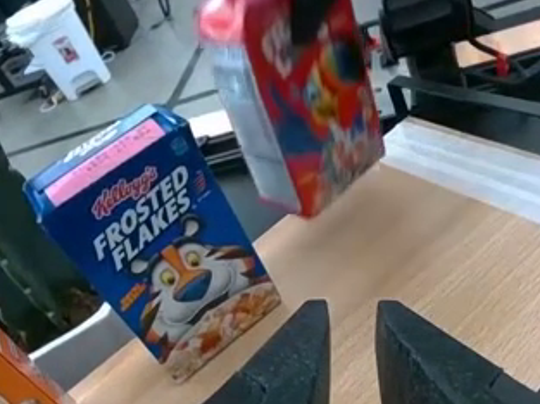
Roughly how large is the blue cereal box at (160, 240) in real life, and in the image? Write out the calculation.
Physical size ≈ 12.4 cm
Edge pixels: (90, 139), (230, 341)
Apparent size = √((230 − 90)² + (341 − 139)²) = 246 px
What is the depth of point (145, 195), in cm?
24.3
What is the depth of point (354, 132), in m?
0.314
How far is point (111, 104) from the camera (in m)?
3.415
